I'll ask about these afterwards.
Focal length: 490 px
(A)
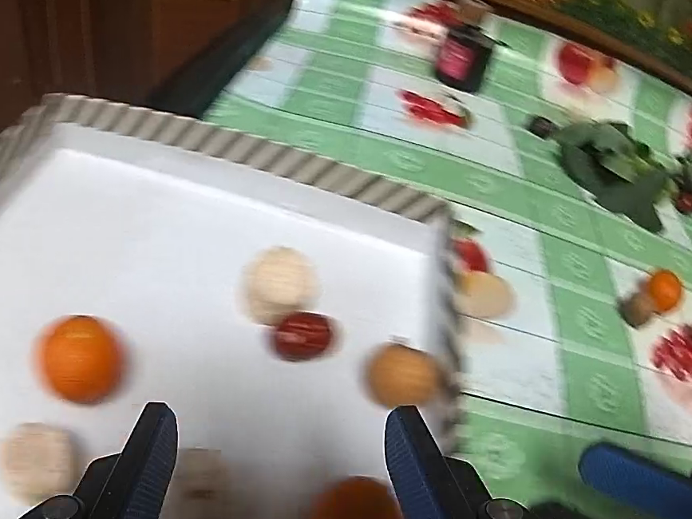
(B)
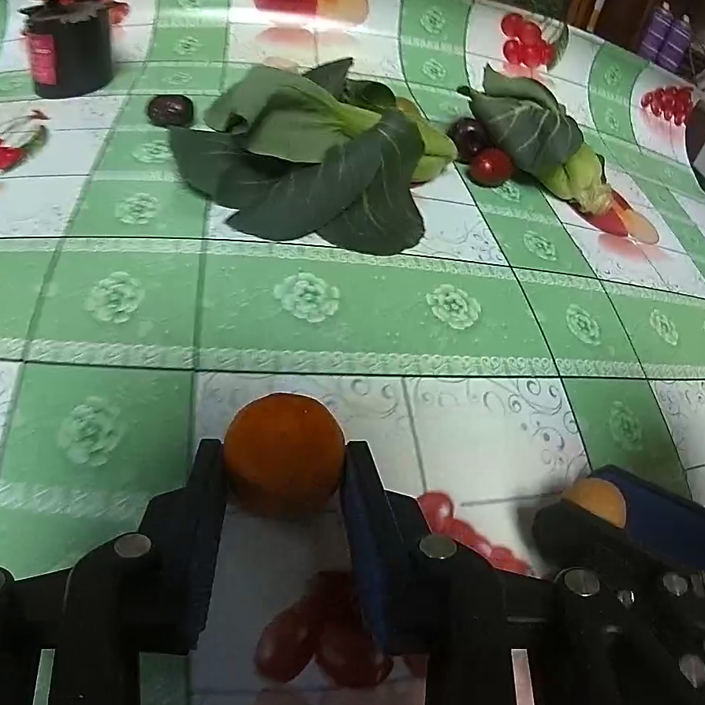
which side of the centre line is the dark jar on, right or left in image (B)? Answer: left
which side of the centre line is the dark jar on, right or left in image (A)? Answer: right
